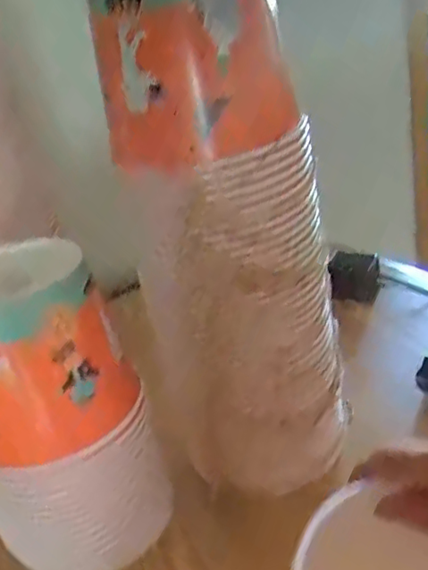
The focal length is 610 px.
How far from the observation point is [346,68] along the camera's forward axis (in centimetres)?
73.5

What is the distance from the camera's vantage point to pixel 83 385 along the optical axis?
47.0 centimetres

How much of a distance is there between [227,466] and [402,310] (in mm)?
374

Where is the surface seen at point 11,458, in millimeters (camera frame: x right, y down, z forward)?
(-159, 136, 476)

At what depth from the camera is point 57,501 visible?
0.542 m

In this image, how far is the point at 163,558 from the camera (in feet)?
1.729

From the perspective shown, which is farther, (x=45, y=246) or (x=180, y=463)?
(x=180, y=463)

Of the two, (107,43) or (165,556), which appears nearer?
(107,43)

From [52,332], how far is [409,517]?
276 mm

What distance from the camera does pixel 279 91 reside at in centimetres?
45.0

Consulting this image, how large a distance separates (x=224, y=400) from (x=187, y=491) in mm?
100

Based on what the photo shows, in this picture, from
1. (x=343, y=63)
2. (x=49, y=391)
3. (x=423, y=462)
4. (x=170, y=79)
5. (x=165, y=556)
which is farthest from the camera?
(x=343, y=63)

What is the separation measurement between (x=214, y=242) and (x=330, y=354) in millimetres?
183

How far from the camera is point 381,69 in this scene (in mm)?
653

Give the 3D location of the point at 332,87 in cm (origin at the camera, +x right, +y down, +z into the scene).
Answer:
(15.7, -26.1, 81.5)

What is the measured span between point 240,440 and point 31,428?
181mm

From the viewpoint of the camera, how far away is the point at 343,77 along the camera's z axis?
76.4cm

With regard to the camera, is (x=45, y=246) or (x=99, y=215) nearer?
(x=45, y=246)

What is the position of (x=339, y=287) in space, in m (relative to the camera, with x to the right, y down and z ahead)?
(0.184, 0.004, 0.902)

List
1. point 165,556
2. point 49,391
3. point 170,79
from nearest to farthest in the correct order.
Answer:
point 170,79, point 49,391, point 165,556

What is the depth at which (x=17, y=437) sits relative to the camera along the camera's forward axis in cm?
47.6

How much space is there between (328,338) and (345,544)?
0.200 metres

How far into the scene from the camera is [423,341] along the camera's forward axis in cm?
81.8
